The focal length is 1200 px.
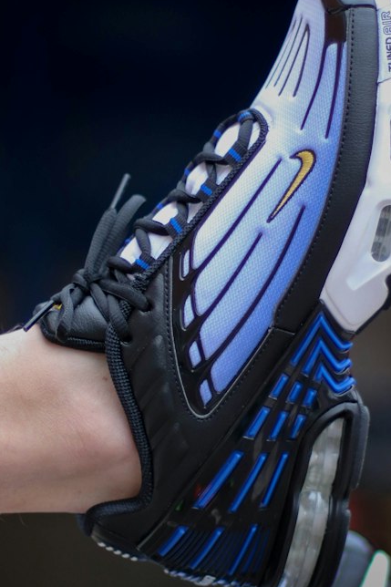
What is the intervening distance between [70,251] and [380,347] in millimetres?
969

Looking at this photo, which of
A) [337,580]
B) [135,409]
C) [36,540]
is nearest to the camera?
[135,409]

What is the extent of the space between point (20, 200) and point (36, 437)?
249 cm

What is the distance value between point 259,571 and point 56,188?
8.02 ft

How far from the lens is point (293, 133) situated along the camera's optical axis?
102cm

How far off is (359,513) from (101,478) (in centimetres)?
257

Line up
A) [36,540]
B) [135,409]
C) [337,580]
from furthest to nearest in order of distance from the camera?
[36,540] → [337,580] → [135,409]

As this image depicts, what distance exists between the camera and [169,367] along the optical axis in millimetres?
957

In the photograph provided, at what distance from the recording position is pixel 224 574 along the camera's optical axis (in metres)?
0.99

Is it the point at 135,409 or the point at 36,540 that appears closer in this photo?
the point at 135,409

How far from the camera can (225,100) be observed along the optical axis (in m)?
3.28

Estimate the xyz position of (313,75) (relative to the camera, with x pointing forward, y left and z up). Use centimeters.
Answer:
(103, -10, 19)

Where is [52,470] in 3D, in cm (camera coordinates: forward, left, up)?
(93, 11, -14)

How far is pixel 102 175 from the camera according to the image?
10.9 ft

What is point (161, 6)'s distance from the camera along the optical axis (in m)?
3.24

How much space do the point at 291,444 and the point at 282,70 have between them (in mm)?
342

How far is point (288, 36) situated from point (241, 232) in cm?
23

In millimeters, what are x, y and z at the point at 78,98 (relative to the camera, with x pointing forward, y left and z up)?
(3306, 319, 531)

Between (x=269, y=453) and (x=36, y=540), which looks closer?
(x=269, y=453)

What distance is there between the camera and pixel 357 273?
38.8 inches

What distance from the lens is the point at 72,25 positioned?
3246 mm

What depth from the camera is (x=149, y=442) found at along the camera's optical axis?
3.10 ft

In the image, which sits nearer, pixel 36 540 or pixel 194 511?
pixel 194 511
